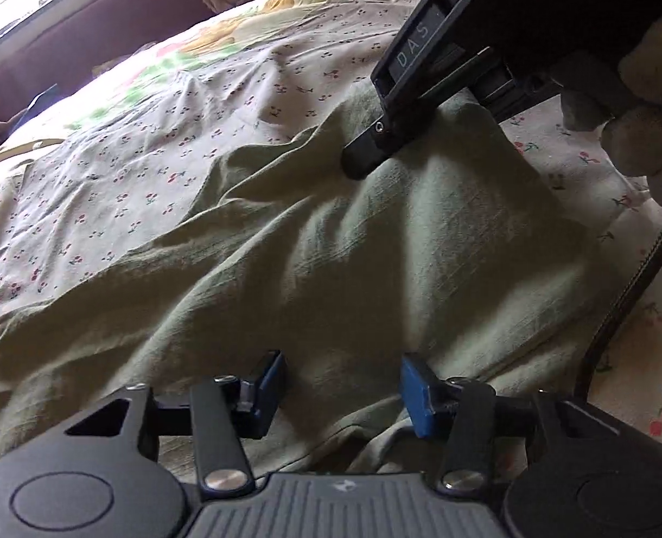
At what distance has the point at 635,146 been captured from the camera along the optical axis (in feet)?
0.336

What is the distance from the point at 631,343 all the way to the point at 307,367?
13.2cm

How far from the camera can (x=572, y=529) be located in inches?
1.70

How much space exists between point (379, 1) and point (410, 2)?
0.054m

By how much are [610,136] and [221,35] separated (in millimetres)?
735

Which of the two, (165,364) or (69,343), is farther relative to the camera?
(69,343)

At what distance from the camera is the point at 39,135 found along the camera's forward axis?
680 millimetres

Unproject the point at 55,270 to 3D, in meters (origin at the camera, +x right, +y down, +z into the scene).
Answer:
(-0.227, 0.001, 0.276)

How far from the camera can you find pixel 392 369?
0.154 m

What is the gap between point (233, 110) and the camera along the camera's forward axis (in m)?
0.381

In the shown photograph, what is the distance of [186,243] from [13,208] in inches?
15.82

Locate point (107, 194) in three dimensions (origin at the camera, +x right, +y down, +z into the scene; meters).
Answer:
(-0.220, -0.073, 0.351)

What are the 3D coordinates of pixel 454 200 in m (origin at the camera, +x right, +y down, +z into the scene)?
(0.050, -0.027, 0.155)

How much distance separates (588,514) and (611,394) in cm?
9.5

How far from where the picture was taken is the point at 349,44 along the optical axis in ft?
1.324

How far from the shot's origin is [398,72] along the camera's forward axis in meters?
0.139

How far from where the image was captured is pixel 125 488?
0.177 ft

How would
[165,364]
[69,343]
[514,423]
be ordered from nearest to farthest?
[514,423], [165,364], [69,343]

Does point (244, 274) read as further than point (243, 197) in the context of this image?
No

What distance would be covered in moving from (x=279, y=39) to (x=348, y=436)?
0.596 m

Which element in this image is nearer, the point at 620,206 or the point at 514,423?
the point at 514,423

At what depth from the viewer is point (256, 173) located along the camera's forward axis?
0.211m

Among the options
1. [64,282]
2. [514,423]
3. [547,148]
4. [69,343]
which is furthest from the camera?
[64,282]
